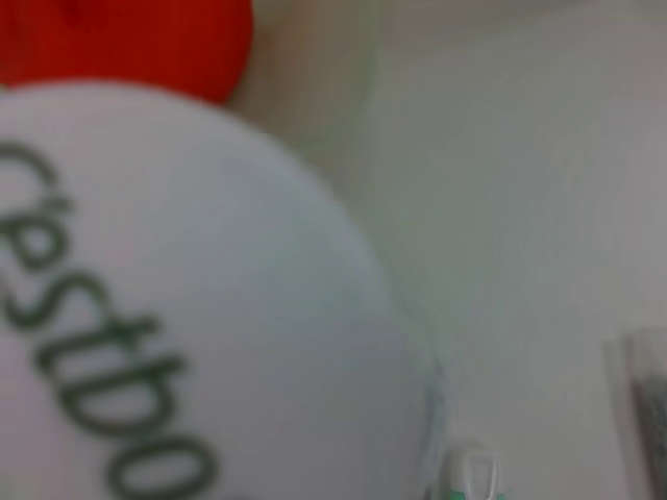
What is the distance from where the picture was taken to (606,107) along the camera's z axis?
8.53 inches

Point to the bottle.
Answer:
[156, 313]

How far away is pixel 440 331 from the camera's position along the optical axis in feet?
0.658

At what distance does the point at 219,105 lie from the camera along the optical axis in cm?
21.1

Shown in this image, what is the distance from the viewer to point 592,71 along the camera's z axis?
21.9cm

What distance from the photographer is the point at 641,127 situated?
215 millimetres

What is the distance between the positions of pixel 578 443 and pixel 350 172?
11.0 cm

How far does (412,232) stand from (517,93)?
6.1 centimetres

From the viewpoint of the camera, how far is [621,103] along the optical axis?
0.217m

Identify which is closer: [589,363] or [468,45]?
[589,363]

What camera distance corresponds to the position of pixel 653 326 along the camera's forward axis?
201mm

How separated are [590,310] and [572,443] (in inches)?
1.62

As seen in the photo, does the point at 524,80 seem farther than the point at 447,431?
Yes

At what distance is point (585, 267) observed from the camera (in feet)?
0.673

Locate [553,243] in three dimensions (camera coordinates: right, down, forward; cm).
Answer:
(7.4, -0.3, 20.7)

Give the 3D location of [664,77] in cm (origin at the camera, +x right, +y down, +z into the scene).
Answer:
(11.6, -6.0, 21.9)

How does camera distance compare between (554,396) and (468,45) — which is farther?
(468,45)

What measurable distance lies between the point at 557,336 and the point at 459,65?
9.7 cm
